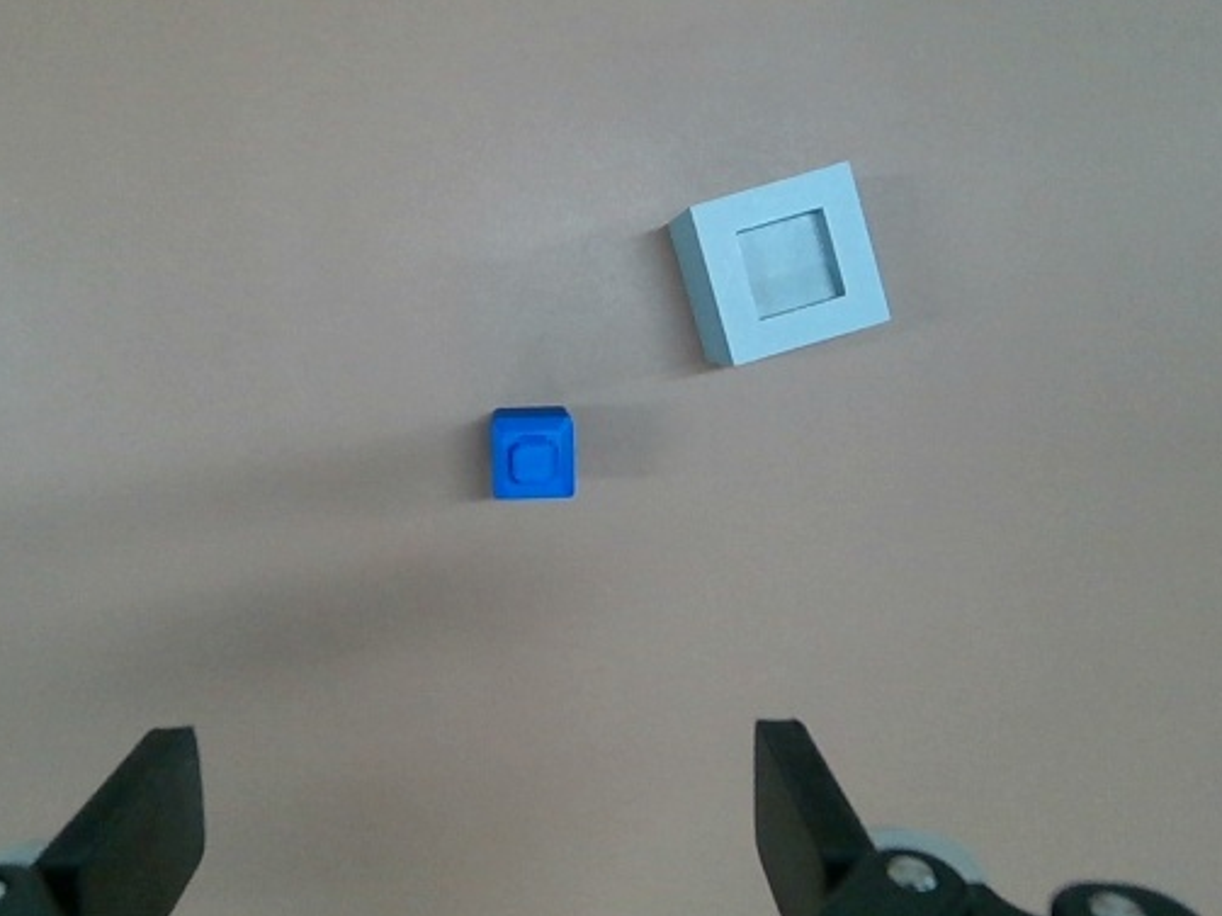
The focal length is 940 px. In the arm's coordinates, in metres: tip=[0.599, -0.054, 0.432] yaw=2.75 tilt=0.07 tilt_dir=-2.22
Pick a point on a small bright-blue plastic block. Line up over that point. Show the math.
Small bright-blue plastic block: at (530, 453)
Spot straight below the gripper: (520, 449)
Error right in the picture ≈ 0.005 m
Error up in the picture ≈ -0.002 m
Picture right, in the arm's axes = (cos(yaw), sin(yaw)) = (cos(2.75), sin(2.75)) = (-0.924, 0.382)
Picture up, in the arm's axes = (-sin(yaw), cos(yaw)) = (-0.382, -0.924)
Move = error right × picture right + error up × picture up = 0.005 × (-0.924, 0.382) + (-0.002) × (-0.382, -0.924) = (-0.004, 0.004) m
Goal = tip + move = (0.599, -0.054) + (-0.004, 0.004) = (0.595, -0.050) m
Length of the move = √((-0.004)² + 0.004²) = 0.006 m
Lined up to begin with (within 0.02 m)? 0.006 < 0.02, so yes
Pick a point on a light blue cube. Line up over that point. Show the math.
Light blue cube: at (778, 263)
Spot straight below the gripper: (520, 449)
Error right in the picture ≈ 0.145 m
Error up in the picture ≈ 0.100 m
Picture right, in the arm's axes = (cos(yaw), sin(yaw)) = (cos(2.75), sin(2.75)) = (-0.924, 0.382)
Picture up, in the arm's axes = (-sin(yaw), cos(yaw)) = (-0.382, -0.924)
Move = error right × picture right + error up × picture up = 0.145 × (-0.924, 0.382) + 0.100 × (-0.382, -0.924) = (-0.172, -0.037) m
Goal = tip + move = (0.599, -0.054) + (-0.172, -0.037) = (0.427, -0.091) m
Length of the move = √((-0.172)² + (-0.037)²) = 0.176 m
Lined up to begin with (within 0.02 m)? 0.176 ≥ 0.02, so no
